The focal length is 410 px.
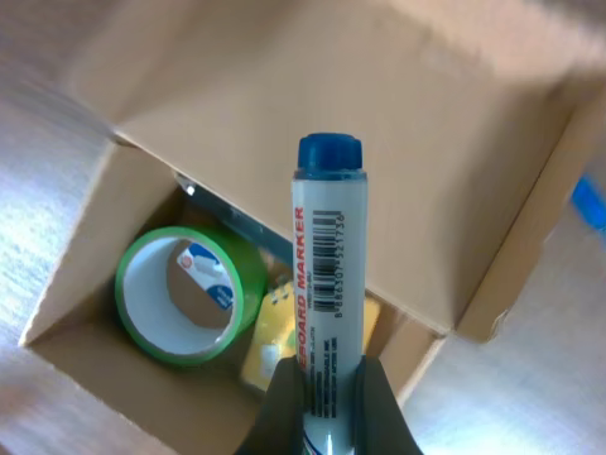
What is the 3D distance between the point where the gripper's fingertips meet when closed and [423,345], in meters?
0.12

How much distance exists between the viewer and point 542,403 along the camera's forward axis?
26.8cm

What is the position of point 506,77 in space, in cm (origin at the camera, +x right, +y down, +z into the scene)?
(10.2, -7.5, 19.6)

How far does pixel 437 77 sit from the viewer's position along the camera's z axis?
0.20m

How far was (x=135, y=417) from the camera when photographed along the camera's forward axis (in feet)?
0.76

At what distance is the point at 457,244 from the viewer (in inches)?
7.59

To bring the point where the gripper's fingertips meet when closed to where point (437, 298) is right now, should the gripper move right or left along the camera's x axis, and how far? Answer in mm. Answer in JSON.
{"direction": "right", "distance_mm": 58}

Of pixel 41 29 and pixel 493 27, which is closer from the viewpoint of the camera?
pixel 493 27

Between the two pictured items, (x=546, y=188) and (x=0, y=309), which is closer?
(x=546, y=188)

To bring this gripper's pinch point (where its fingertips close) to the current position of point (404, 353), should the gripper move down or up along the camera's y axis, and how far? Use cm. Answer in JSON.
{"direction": "down", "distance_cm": 3.6}

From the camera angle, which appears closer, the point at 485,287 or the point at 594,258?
the point at 485,287

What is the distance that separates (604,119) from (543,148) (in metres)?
0.03

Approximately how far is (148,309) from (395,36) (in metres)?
0.24

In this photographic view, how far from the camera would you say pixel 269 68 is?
200 millimetres

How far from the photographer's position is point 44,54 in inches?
12.95

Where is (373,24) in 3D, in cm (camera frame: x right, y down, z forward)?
(3.6, -10.2, 20.3)

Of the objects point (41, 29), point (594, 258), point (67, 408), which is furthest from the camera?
point (67, 408)

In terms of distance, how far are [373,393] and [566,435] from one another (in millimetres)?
279

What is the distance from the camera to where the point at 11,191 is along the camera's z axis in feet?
1.14

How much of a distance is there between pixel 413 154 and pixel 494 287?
7.4 cm

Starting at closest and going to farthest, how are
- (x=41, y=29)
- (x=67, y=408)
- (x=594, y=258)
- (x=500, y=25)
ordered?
1. (x=500, y=25)
2. (x=594, y=258)
3. (x=41, y=29)
4. (x=67, y=408)

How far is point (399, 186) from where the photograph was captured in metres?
0.20

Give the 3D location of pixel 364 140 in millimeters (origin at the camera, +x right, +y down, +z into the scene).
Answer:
(30, -42, 198)

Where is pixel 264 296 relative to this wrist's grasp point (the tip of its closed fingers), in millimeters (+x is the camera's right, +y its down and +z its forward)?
(-33, 14, 195)

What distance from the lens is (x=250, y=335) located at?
0.974 ft

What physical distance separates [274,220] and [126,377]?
0.476 ft

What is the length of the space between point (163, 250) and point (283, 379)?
0.791 ft
